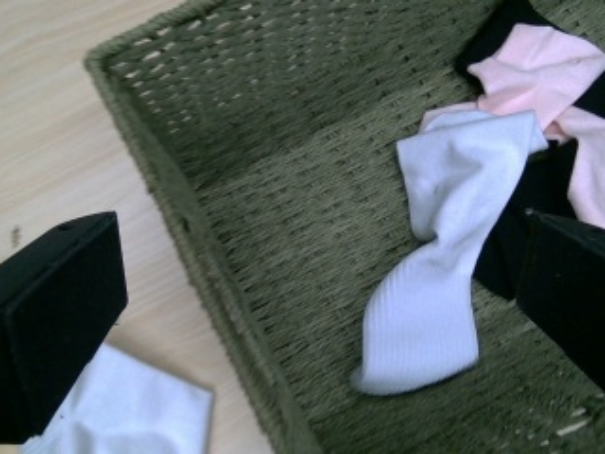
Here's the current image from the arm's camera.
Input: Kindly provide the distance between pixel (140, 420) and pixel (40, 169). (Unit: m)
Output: Somewhere around 0.191 m.
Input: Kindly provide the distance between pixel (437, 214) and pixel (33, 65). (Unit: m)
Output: Somewhere around 0.312 m.
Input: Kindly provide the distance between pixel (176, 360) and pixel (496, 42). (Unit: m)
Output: Somewhere around 0.313 m.
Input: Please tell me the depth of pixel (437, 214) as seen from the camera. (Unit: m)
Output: Maybe 0.248 m.
